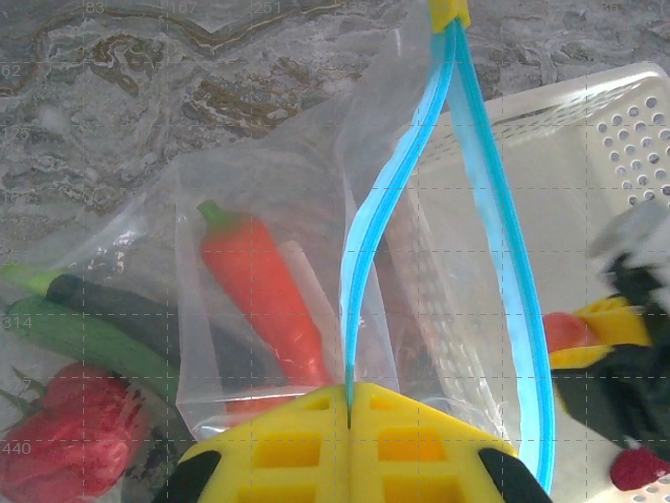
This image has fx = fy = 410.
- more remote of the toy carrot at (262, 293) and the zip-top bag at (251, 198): zip-top bag
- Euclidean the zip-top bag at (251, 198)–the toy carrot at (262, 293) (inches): 3
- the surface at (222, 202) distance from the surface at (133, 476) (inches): 7
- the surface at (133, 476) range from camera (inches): 10
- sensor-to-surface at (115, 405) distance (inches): 9
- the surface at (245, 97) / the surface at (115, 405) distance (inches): 9
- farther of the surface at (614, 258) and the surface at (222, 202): surface at (222, 202)
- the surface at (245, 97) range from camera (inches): 13
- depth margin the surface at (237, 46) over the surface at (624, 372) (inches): 5
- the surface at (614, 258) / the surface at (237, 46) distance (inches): 12
